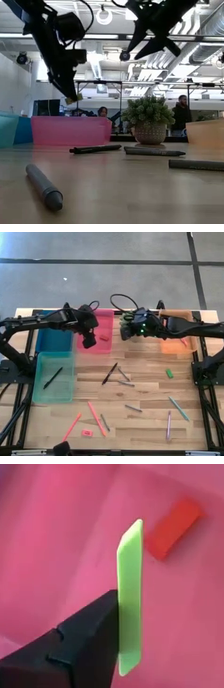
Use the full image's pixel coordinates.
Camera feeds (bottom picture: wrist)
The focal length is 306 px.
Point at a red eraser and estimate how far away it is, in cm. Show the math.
Location: (171, 529)
Opposite edges: (149, 553), (197, 501)
Size in pixels = sqrt((197 - 149)^2 + (553 - 501)^2) = 71 px
Real size: about 5.3 cm
Depth = focal length * real size / size in pixels = 306 * 5.3 / 71 = 22.8 cm
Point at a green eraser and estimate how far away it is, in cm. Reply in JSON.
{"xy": [129, 597], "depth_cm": 9.6}
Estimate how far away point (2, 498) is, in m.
0.251
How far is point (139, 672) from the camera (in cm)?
22.2
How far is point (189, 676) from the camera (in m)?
0.218
